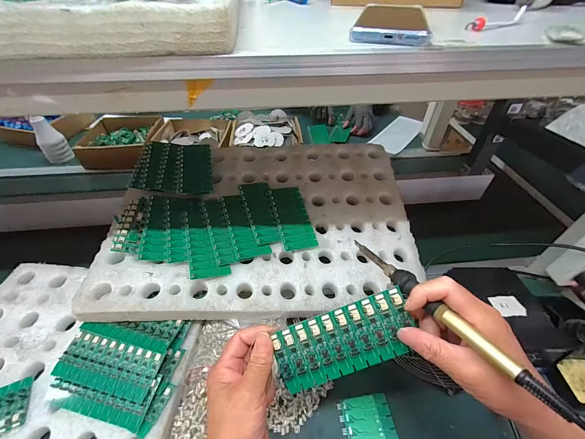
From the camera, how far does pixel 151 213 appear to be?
18.95 inches

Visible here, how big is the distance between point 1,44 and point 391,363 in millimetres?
566

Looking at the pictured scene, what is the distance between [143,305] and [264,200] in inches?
10.35

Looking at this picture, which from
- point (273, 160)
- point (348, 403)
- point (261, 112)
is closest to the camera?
point (348, 403)

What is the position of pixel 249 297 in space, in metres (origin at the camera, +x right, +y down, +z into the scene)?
(-0.067, 0.123, 0.425)

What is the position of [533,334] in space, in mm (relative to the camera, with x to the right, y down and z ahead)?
(358, 170, 400)

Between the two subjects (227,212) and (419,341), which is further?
(227,212)

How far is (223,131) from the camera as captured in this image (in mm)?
812

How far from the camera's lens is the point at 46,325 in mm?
432

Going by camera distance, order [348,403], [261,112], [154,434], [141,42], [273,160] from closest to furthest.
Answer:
1. [141,42]
2. [154,434]
3. [348,403]
4. [273,160]
5. [261,112]

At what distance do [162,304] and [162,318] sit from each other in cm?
1.9

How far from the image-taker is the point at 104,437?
333 millimetres

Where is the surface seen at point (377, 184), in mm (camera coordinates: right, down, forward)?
(179, -74, 569)

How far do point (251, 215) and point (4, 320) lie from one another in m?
0.43

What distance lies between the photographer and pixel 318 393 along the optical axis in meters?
0.39

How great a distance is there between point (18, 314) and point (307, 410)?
0.49 metres

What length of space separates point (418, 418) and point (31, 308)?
2.057 feet

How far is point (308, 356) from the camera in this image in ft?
0.88

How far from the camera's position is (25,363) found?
39.2 centimetres

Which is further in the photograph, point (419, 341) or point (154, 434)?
point (154, 434)

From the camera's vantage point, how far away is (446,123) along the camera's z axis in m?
0.81

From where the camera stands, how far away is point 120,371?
1.186 ft

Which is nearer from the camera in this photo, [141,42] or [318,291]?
[141,42]
